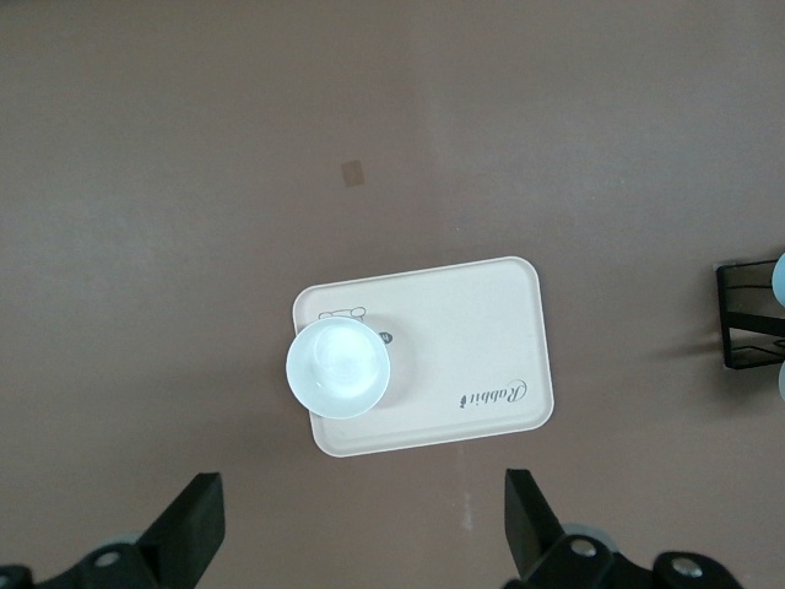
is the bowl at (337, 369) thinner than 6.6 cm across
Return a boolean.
False
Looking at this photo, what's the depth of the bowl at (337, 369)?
58.5 cm
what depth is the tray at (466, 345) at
59.7 cm
